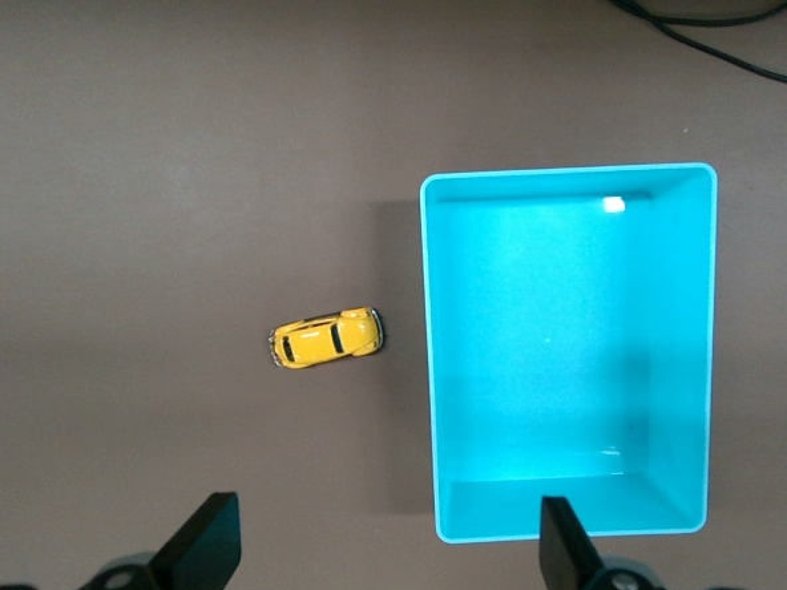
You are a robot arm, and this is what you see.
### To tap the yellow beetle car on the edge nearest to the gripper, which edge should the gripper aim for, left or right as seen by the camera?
right

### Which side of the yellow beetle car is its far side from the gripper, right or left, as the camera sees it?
left

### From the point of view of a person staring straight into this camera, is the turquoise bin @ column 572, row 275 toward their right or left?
left

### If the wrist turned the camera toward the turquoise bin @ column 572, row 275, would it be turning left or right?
right

